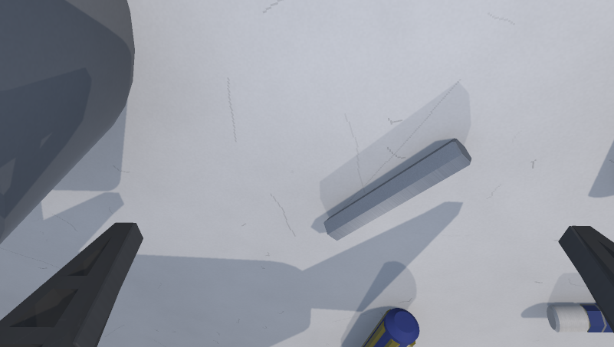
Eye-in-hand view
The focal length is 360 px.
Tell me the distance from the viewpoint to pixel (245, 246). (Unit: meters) 0.146 m
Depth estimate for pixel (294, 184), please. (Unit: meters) 0.120 m
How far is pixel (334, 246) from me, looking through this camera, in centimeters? 14.0 cm
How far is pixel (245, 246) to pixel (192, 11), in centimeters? 9.2 cm
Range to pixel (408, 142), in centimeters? 10.4 cm
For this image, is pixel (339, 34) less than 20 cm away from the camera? Yes
